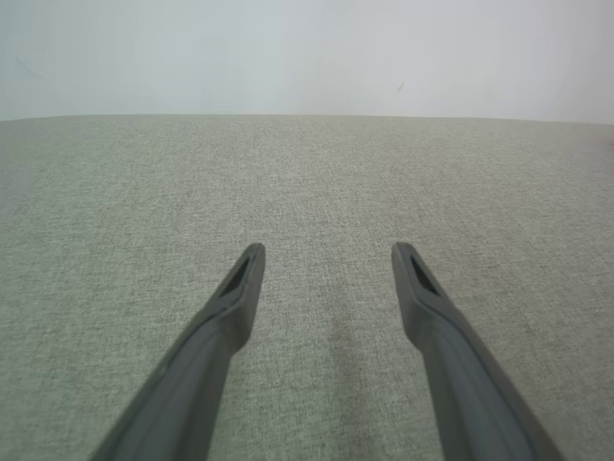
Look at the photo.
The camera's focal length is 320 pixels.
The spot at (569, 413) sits 12.8 centimeters from the camera.
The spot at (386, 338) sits 14.5 centimeters from the camera.
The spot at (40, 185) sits 22.0 centimeters from the camera.
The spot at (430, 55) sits 51.8 centimeters from the camera.
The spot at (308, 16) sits 45.8 centimeters from the camera.
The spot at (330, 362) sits 13.7 centimeters from the camera.
